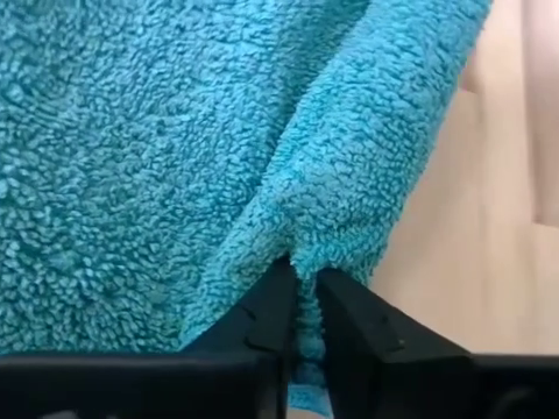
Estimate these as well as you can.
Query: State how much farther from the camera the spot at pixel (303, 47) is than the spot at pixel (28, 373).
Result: about 8.9 cm
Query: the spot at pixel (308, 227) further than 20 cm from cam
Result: no
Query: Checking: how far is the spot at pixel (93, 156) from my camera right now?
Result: about 10.3 cm
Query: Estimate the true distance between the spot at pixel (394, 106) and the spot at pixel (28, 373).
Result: about 10.4 cm
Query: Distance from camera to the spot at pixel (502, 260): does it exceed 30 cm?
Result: no
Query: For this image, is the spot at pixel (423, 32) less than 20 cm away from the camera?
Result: yes
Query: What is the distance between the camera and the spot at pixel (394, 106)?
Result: about 10.9 cm
